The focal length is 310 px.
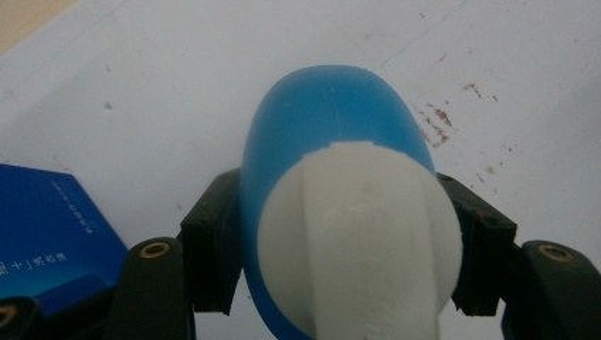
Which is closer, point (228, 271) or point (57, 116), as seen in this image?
point (228, 271)

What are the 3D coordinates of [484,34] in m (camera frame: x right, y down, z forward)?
(0.147, -0.109, 0.244)

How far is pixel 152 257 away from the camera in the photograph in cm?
6.6

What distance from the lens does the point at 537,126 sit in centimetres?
23.8

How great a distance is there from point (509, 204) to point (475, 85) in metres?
0.096

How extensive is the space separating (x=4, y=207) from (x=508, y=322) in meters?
0.230

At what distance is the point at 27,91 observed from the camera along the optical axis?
0.251 meters

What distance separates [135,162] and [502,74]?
29.9cm

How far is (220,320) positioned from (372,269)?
217 millimetres

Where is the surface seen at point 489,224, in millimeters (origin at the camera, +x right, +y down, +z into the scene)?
(46, 13, 75)

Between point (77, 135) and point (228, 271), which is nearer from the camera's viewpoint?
point (228, 271)

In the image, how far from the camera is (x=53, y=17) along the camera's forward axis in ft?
0.842

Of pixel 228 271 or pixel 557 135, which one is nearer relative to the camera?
pixel 228 271

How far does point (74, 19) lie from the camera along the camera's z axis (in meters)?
0.255

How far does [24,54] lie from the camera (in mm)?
254

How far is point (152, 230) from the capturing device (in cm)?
23.9

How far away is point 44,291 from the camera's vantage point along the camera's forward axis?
0.151 meters

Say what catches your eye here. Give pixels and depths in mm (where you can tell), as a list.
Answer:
- bottle (333,121)
- box (50,234): 179 mm
